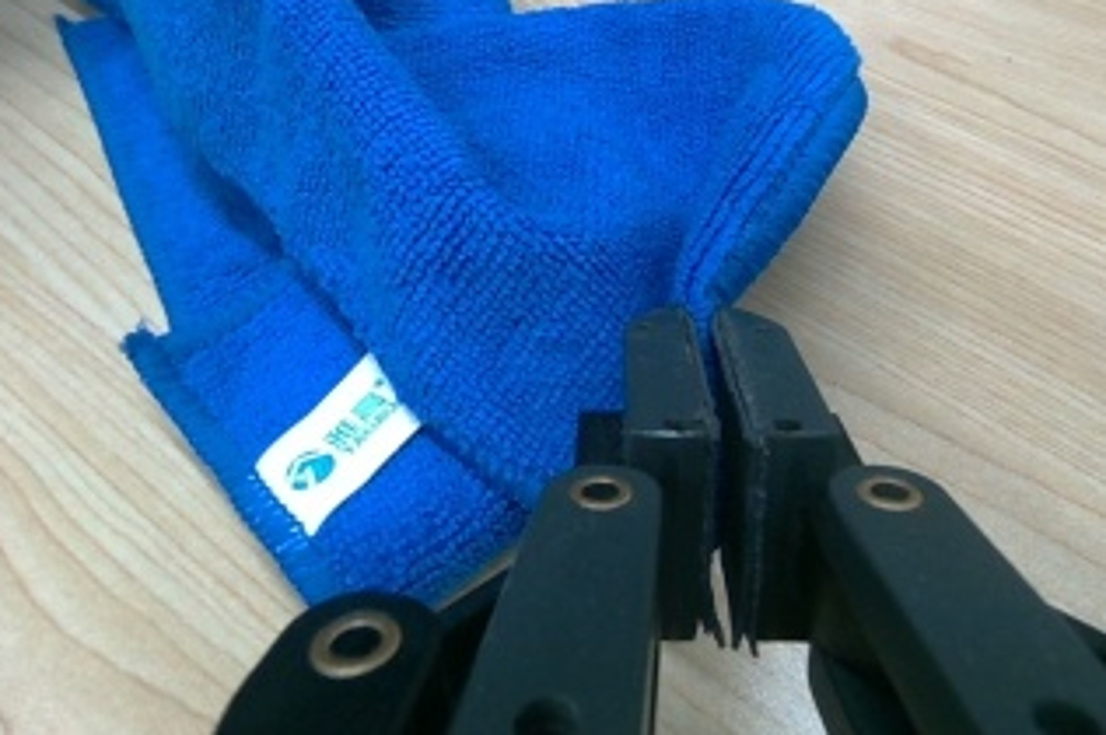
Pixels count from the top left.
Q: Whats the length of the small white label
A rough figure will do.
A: roughly 28 mm
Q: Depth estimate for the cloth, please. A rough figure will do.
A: roughly 124 mm
